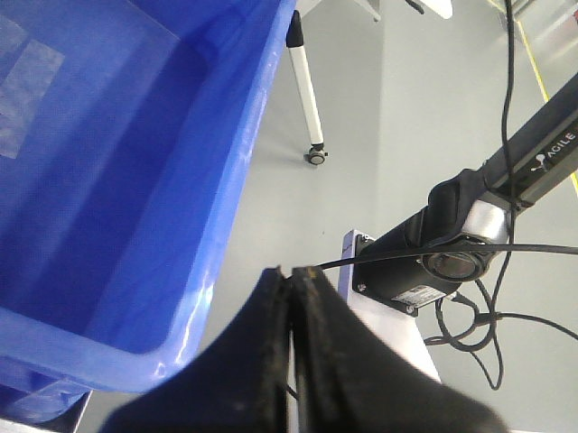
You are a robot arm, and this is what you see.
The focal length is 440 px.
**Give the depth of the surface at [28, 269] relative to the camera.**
It's 12.6 inches away.

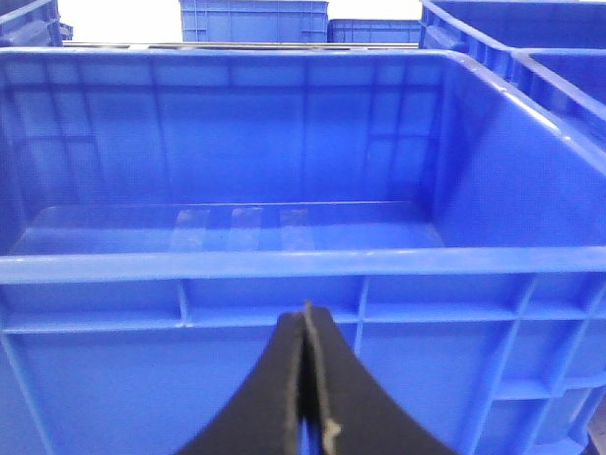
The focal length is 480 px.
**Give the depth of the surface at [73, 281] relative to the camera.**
It's 6.7 inches away.

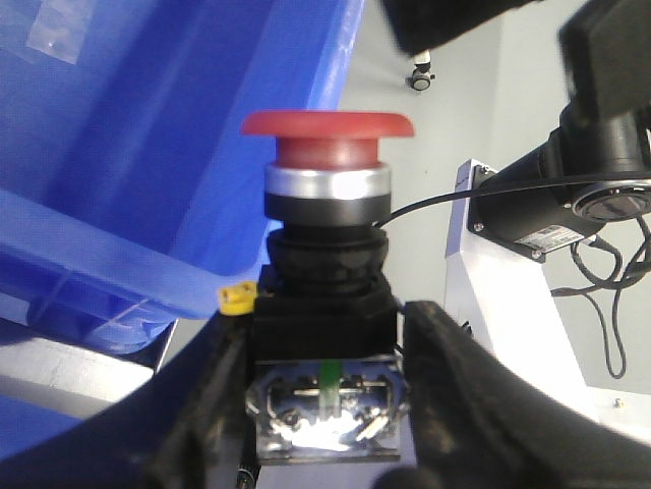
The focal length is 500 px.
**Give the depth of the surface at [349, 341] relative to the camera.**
It's 4.2 inches away.

